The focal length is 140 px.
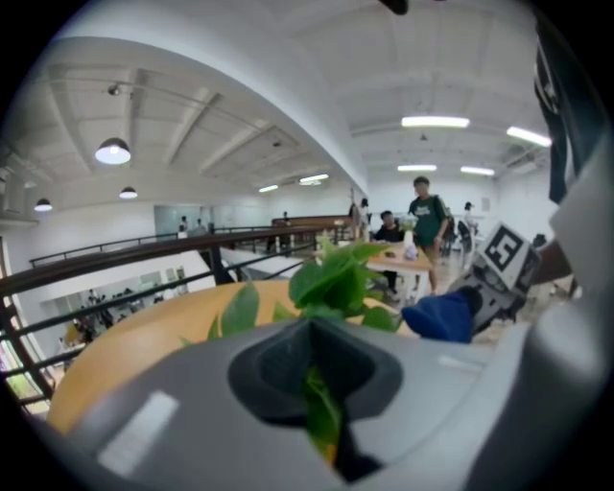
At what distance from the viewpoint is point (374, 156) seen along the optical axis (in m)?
4.390

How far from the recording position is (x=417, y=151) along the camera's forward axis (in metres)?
3.498

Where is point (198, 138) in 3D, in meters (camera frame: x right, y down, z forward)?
(-3.144, -3.077, 2.928)

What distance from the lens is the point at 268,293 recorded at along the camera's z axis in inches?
23.84

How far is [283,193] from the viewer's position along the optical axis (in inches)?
261.95

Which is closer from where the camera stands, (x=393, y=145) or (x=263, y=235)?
(x=263, y=235)

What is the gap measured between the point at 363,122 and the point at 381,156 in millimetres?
1872

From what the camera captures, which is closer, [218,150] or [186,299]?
[186,299]

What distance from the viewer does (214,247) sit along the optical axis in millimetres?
780

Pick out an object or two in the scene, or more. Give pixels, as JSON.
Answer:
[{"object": "dark railing", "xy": [145, 254]}, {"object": "person", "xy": [424, 216]}]

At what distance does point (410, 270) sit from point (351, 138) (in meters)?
3.841

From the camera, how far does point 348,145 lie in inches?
118.30

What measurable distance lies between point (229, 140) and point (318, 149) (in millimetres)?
3352

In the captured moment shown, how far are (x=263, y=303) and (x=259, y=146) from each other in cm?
476.8

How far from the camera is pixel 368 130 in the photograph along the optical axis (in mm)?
2995

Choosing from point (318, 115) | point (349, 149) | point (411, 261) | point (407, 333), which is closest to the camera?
point (407, 333)

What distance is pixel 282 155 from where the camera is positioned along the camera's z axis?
4.337 metres

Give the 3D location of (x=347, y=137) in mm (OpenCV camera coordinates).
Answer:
(946, -2643, 2951)
